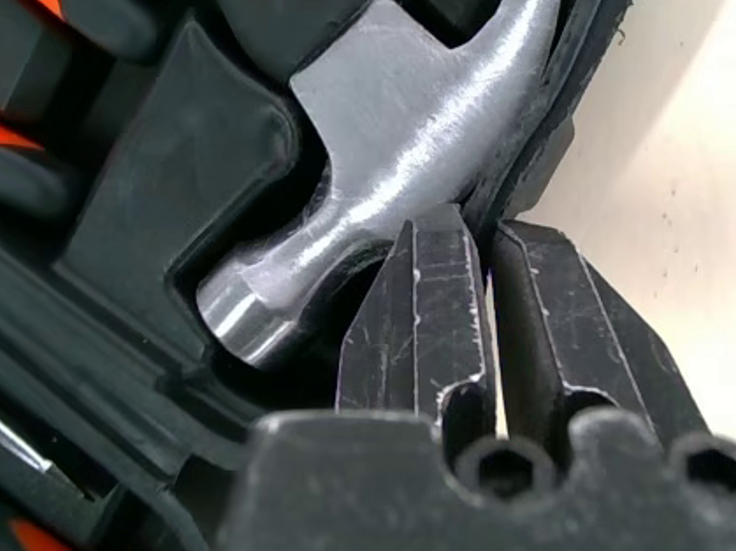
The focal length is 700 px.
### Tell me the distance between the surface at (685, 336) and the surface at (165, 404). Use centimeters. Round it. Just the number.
9

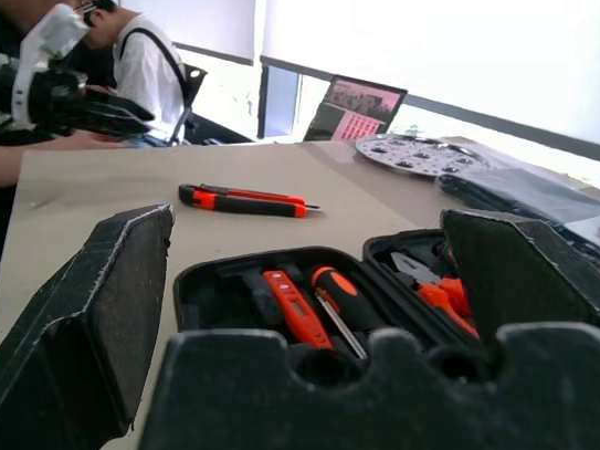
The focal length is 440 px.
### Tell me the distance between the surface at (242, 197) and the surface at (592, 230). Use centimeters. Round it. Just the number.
37

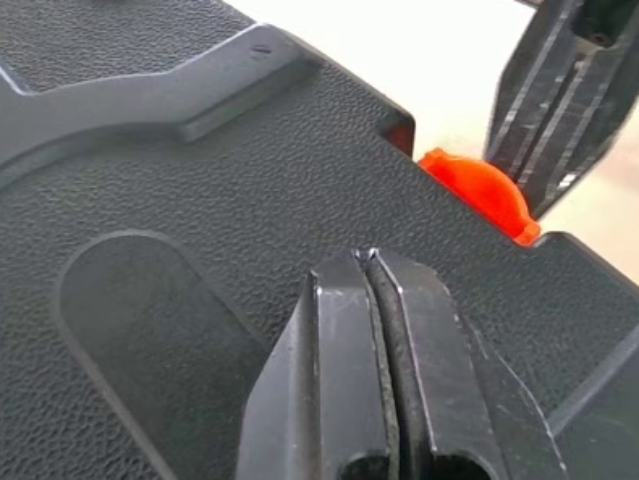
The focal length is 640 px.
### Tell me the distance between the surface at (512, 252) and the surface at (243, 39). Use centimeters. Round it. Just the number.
7

